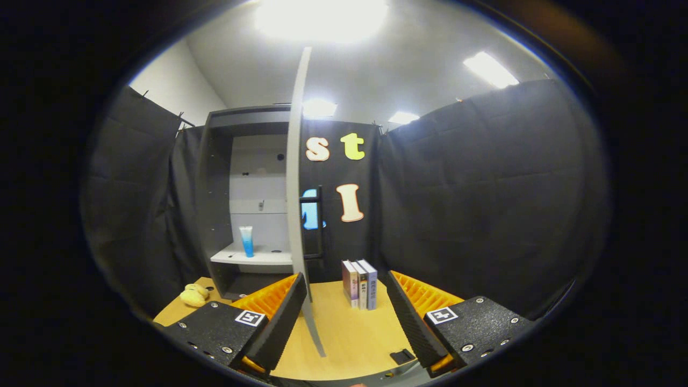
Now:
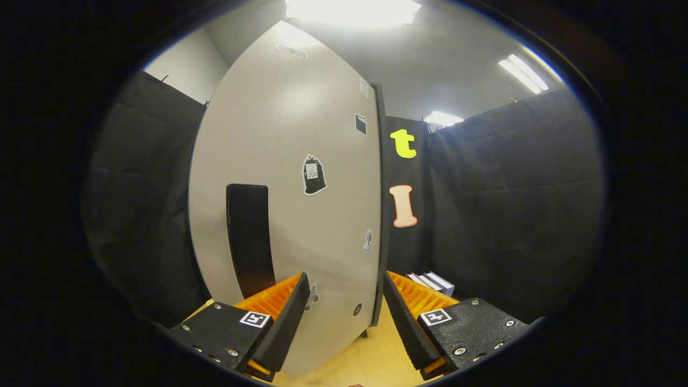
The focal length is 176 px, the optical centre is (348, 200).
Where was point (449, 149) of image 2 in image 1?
[395, 150]
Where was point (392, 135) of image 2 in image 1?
[342, 139]
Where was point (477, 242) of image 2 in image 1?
[420, 234]
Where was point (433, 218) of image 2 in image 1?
[381, 213]
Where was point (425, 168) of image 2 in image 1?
[374, 168]
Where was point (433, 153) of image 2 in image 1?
[381, 154]
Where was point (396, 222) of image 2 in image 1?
[344, 217]
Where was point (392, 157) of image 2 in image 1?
[340, 159]
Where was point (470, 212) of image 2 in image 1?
[412, 207]
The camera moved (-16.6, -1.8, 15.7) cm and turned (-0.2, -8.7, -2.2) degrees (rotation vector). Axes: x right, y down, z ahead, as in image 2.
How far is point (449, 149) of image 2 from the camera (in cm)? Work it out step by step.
Match in image 1: (395, 150)
Lens distortion: too large to triangulate
Estimated depth ≈ 114.5 cm
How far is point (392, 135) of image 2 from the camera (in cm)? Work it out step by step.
Match in image 1: (342, 139)
Lens distortion: too large to triangulate
Estimated depth ≈ 135.2 cm
